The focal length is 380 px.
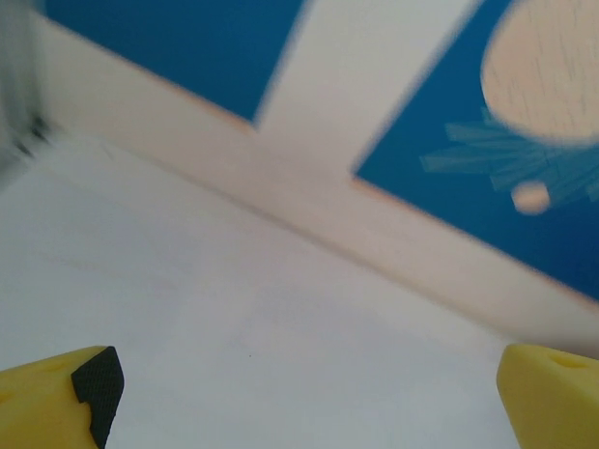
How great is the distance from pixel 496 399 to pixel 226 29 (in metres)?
0.563

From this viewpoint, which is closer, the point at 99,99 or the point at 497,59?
the point at 497,59

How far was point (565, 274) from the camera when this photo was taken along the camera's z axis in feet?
1.614

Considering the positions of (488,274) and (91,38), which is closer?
(91,38)

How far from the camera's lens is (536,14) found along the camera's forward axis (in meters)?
0.304

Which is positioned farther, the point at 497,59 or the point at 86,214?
the point at 86,214

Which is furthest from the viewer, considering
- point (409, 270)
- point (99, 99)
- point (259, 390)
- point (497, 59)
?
point (409, 270)

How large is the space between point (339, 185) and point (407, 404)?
0.275 m

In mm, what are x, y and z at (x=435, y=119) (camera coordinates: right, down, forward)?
(139, -107, 385)

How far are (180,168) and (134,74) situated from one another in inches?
5.08

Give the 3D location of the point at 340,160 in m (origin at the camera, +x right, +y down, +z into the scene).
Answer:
(0.048, -0.075, 0.445)

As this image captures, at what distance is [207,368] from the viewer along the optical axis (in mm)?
382

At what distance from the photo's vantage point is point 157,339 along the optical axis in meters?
0.380

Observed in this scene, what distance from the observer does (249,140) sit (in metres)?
0.454

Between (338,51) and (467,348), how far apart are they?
44.0 cm

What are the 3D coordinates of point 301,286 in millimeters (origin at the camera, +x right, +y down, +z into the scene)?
(3, 80, 490)

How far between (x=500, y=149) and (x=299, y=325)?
0.296 m

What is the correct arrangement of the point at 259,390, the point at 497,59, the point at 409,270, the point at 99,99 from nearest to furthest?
the point at 497,59
the point at 259,390
the point at 99,99
the point at 409,270

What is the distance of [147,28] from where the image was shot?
38.4 centimetres

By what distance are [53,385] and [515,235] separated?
1.651ft

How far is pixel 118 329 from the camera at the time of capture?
37.0 centimetres

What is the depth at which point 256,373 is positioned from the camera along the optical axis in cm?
40.0

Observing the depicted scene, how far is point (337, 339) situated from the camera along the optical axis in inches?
18.32
